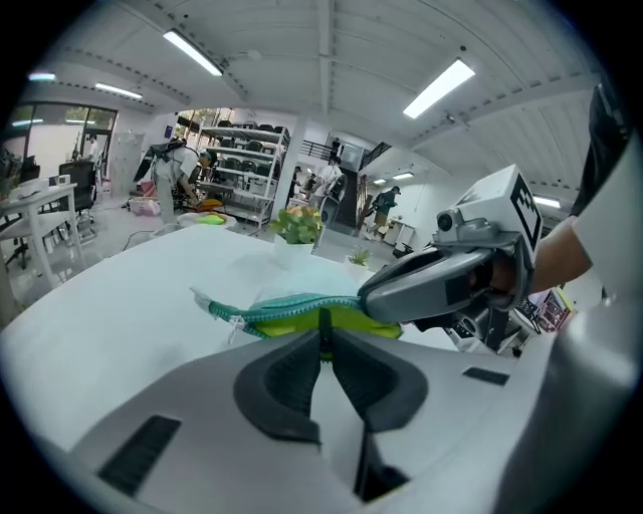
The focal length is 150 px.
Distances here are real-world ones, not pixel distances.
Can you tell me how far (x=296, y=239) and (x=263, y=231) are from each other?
2762 mm

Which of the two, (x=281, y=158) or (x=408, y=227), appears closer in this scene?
(x=281, y=158)

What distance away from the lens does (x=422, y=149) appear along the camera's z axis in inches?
101.55

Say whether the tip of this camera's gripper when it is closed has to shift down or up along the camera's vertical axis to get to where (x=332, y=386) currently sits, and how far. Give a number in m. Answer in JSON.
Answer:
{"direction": "down", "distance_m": 0.086}

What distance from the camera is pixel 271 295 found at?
239mm

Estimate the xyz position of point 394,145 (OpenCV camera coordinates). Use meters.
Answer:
(1.598, -2.431, 2.693)

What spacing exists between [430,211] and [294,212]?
174.28 inches

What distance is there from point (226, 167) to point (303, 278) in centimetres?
346.2

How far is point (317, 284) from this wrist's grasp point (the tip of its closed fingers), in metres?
0.20

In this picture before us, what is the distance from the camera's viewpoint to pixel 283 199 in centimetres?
316.2

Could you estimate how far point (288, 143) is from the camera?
272.6cm

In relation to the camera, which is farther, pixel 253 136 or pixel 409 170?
pixel 409 170

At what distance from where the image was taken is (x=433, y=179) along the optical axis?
3.44 metres

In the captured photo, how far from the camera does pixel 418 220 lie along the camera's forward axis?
150.49 inches

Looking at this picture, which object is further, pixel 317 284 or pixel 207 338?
pixel 317 284

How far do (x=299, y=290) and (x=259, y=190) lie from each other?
9.786 feet

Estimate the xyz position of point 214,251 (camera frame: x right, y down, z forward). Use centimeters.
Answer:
(-24.0, -0.9, 30.0)

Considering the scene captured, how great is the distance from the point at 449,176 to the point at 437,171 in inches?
22.36

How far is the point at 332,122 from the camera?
2573 millimetres

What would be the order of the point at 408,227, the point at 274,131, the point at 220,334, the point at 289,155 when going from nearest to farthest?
the point at 220,334
the point at 274,131
the point at 289,155
the point at 408,227

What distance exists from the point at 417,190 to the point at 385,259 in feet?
8.58

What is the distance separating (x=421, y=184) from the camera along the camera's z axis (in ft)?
12.86

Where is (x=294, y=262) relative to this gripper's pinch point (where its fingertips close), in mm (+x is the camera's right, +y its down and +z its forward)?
(-65, -39, 211)

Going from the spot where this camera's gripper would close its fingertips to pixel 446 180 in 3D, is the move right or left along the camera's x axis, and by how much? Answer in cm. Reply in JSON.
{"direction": "right", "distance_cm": 317.3}

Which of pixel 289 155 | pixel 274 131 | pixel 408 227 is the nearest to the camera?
pixel 274 131

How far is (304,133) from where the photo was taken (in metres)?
2.66

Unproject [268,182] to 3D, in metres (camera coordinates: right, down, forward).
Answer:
(-0.976, -1.369, 2.570)
